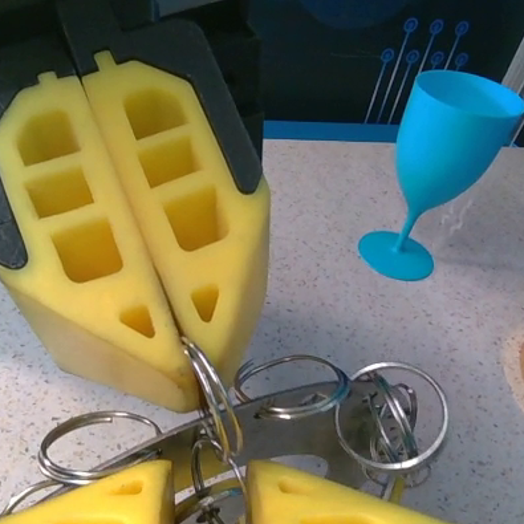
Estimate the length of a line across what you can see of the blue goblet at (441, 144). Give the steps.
True size ≈ 18.3 cm
Endpoints: (371, 266), (481, 76)
Apparent size = sqrt((481 - 371)^2 + (266 - 76)^2) = 220 px
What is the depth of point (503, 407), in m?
0.389
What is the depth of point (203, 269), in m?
0.089
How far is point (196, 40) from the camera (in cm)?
10.3
